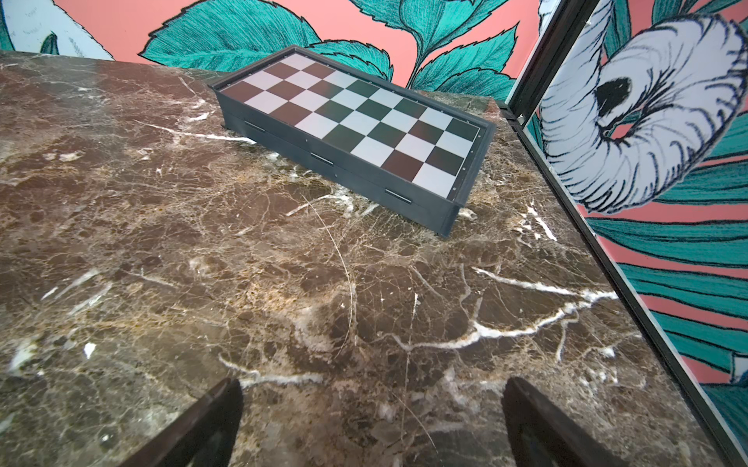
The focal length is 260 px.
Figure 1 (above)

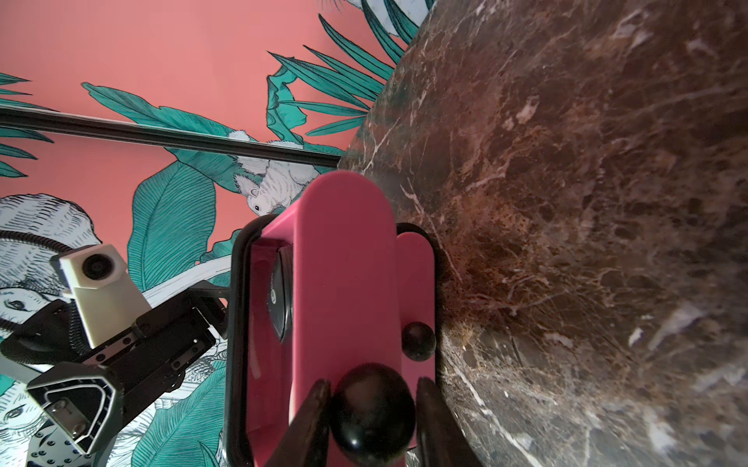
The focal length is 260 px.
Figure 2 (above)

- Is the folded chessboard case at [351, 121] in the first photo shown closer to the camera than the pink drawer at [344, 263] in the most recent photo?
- no
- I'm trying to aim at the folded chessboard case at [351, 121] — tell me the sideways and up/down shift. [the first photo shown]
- left by 1.9cm; up by 7.2cm
